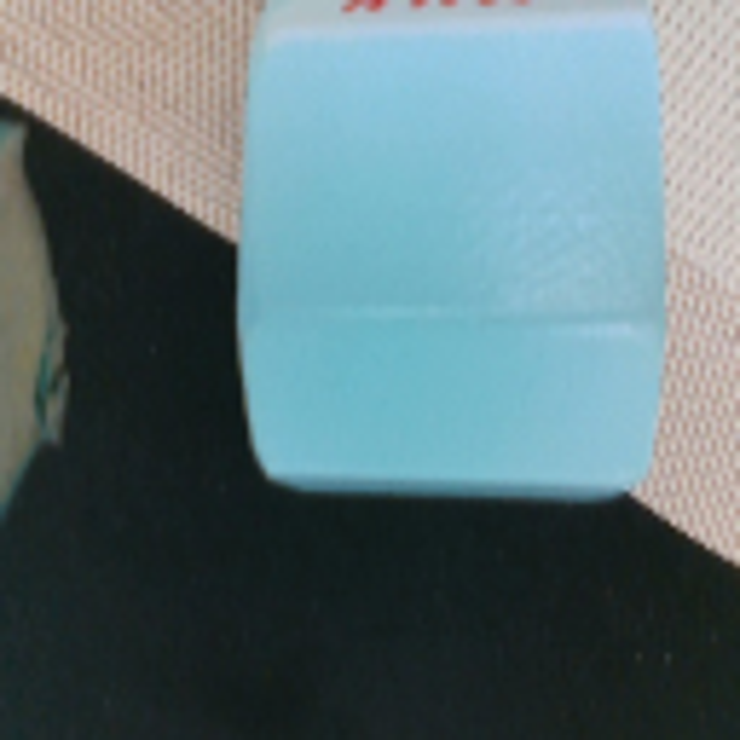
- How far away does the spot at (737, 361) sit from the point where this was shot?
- 12.8 centimetres
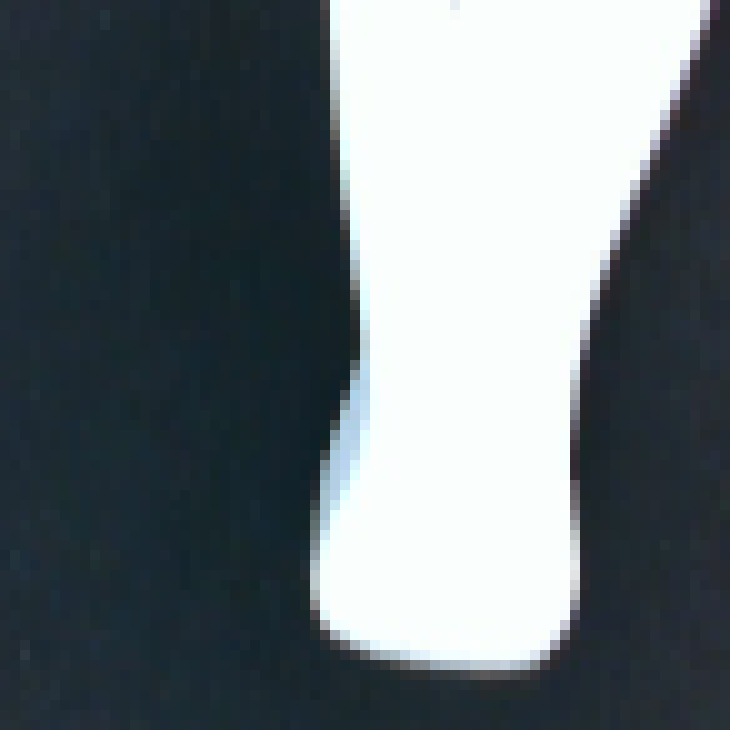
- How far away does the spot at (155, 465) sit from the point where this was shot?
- 11.8 centimetres
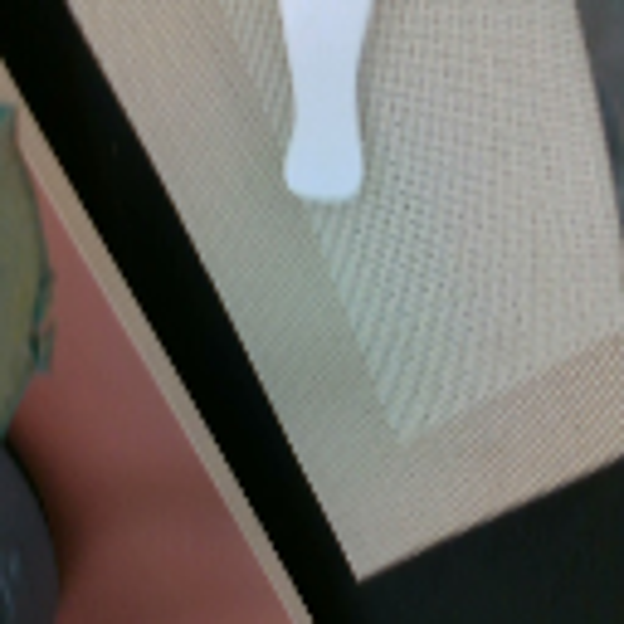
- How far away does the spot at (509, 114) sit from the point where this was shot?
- 20.1 centimetres
